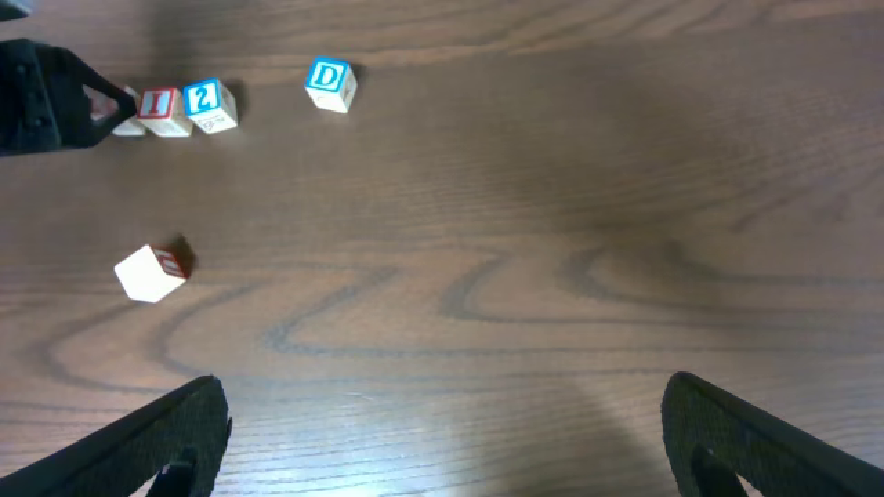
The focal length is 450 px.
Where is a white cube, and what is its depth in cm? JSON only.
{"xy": [148, 271], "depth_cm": 33.6}
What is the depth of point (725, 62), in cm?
37.5
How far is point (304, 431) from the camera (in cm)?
32.8
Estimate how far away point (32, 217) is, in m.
0.387
